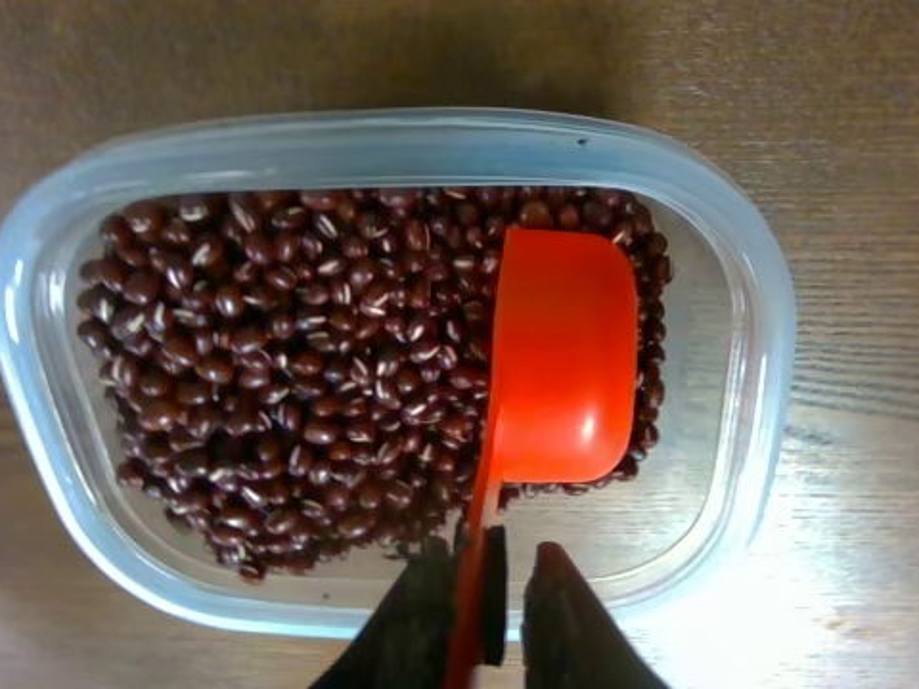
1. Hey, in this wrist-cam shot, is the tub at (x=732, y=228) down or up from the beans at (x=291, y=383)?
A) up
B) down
A) up
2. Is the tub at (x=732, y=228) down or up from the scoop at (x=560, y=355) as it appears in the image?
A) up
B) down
A) up
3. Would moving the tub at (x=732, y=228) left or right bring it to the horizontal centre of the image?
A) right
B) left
B) left
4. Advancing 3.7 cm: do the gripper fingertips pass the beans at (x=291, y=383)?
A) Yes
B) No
B) No
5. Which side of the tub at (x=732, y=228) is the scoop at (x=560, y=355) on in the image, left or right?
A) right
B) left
B) left
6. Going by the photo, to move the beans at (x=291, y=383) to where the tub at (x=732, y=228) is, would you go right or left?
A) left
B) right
B) right
